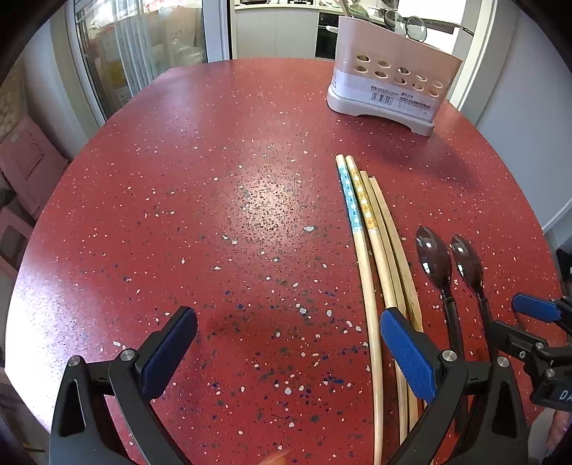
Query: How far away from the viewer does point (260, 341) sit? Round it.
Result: 11 centimeters
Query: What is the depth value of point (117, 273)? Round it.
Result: 13 centimeters
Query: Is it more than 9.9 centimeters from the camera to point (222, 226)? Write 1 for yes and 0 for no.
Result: 1
